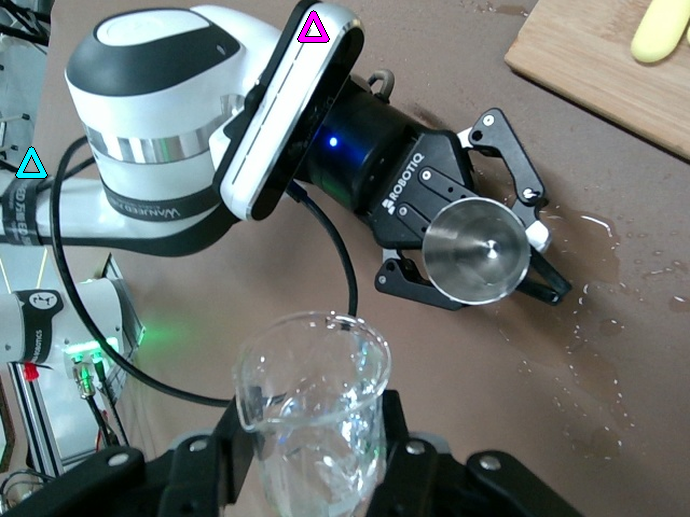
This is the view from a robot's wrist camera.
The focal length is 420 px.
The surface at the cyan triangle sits 1123 mm from the camera.
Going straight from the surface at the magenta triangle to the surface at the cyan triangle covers 1249 mm.
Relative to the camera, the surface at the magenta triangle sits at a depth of 212 mm.
